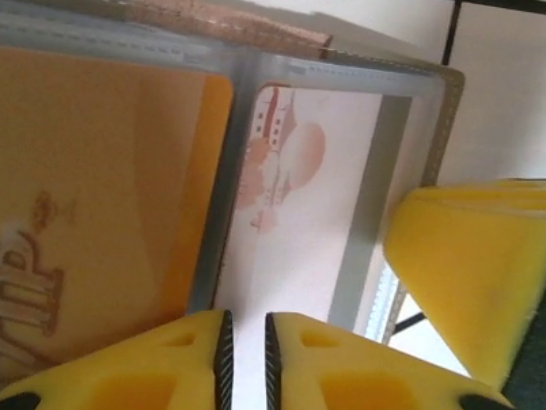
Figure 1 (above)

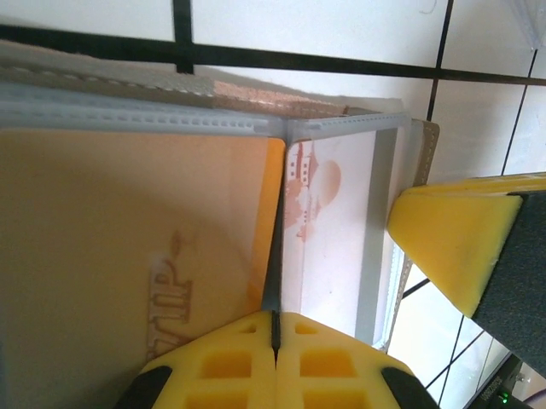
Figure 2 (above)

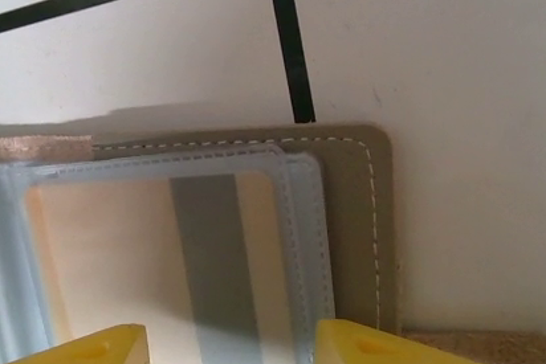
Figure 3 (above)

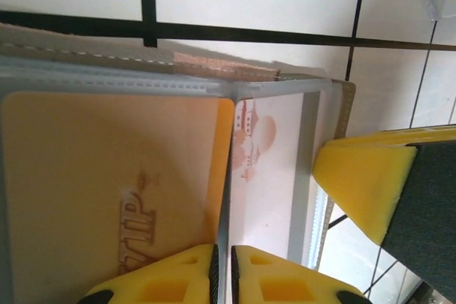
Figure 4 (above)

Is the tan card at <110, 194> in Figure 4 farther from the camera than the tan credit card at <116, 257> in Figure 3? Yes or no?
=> no
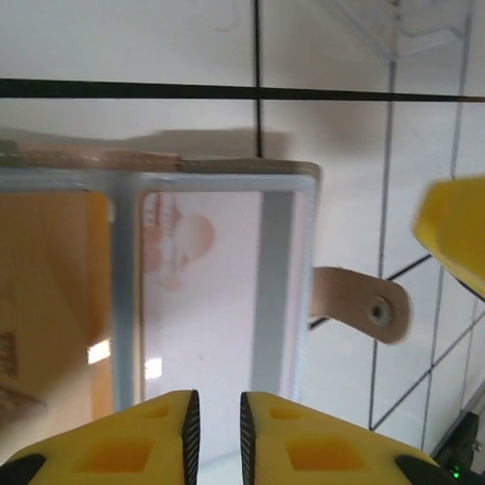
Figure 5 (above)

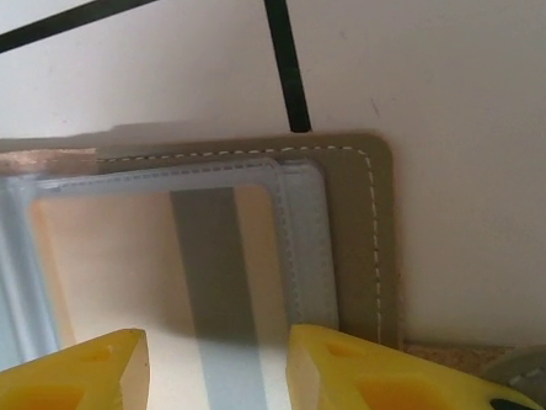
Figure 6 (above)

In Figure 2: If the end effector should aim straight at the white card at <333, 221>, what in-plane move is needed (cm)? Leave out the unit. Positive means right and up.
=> (+1.6, +2.6)
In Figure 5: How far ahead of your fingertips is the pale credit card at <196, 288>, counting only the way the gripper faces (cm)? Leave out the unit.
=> 3.4
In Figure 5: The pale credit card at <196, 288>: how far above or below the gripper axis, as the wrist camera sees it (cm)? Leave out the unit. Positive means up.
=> +1.1
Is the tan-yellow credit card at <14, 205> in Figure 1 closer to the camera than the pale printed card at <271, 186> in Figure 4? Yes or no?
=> yes
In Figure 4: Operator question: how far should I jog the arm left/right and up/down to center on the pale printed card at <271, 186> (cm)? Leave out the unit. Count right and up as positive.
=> (+1.7, +1.2)
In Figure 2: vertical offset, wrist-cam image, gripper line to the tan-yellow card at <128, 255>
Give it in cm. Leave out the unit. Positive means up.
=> +3.8
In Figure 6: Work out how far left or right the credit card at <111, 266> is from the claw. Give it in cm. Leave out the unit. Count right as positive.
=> -2.4
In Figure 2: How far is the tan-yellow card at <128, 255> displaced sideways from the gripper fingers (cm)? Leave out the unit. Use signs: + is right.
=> -2.7
